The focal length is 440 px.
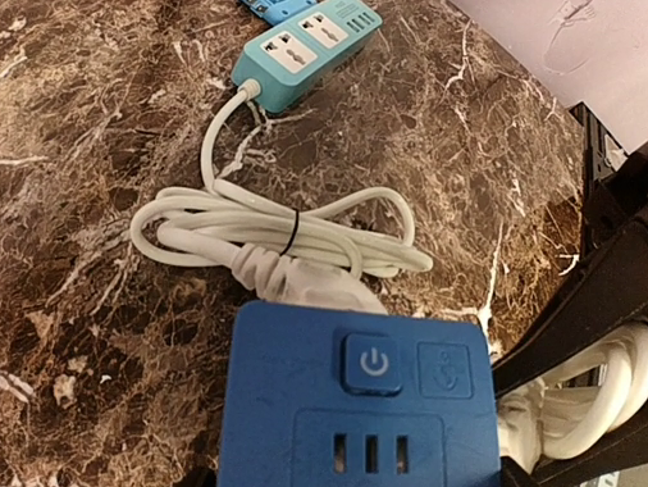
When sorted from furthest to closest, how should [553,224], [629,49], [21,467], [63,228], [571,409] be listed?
[629,49]
[553,224]
[63,228]
[21,467]
[571,409]

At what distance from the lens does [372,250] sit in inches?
10.18

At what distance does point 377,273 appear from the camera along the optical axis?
28.1 centimetres

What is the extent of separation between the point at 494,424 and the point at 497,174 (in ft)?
1.179

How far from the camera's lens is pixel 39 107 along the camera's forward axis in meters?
0.229

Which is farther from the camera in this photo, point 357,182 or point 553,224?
point 553,224

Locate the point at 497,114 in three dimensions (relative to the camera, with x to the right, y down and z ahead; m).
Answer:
(0.192, -0.145, 0.451)

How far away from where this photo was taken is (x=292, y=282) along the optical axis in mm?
129

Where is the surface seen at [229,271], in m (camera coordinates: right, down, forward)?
(-0.054, 0.016, 0.249)

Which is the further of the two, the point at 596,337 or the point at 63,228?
the point at 63,228

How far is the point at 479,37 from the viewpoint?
515 mm

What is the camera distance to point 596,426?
3.71 inches

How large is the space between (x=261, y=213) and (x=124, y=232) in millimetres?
79

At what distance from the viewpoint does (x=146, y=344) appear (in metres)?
0.212

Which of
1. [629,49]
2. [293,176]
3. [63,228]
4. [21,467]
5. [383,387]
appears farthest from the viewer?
[629,49]

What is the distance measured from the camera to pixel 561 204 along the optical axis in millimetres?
443

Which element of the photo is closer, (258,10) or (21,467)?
(21,467)

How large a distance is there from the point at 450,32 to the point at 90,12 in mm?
400

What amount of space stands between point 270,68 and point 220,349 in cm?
18.4

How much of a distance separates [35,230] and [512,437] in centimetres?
24.2

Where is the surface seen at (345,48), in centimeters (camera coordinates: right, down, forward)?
(1.6, -15.3, 32.1)

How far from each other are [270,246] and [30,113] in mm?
177

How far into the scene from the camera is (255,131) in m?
0.294
